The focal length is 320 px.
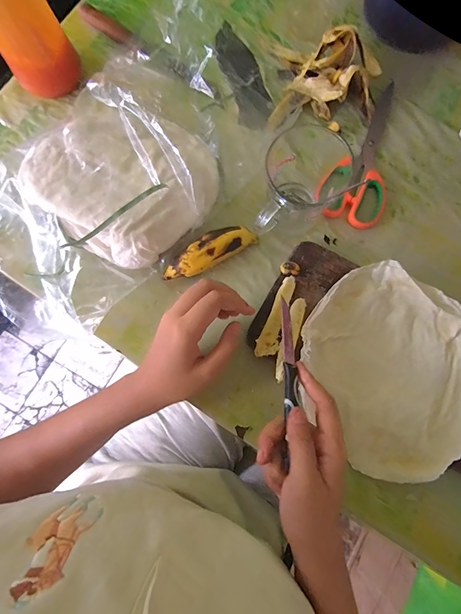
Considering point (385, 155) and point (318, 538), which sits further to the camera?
point (385, 155)

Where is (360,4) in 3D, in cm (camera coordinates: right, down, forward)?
(16.9, -39.3, 41.7)

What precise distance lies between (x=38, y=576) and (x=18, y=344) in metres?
1.11

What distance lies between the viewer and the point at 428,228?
367 mm

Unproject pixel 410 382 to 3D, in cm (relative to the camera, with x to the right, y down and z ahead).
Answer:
(18.1, 7.6, 32.3)

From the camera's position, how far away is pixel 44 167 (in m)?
0.34

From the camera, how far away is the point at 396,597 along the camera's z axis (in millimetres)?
615

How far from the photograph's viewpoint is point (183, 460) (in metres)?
0.45

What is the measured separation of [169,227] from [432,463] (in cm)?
34.2

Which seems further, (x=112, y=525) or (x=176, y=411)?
(x=176, y=411)

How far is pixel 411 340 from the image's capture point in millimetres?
335

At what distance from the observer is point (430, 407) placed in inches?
12.37

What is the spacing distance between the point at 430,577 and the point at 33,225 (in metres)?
0.80

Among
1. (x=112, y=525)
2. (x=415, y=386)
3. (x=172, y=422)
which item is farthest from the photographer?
(x=172, y=422)

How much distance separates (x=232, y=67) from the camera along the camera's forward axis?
401mm

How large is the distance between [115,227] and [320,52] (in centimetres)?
33.7

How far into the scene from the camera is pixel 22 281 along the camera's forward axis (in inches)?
13.35

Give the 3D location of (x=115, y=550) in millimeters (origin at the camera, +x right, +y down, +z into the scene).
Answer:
(-75, 159, 210)

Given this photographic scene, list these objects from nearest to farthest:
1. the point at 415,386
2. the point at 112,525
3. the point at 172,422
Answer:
the point at 112,525 < the point at 415,386 < the point at 172,422

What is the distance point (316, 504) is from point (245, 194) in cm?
31.1

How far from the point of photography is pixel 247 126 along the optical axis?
0.39 meters

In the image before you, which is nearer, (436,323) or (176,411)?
(436,323)

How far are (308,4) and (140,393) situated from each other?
516 millimetres
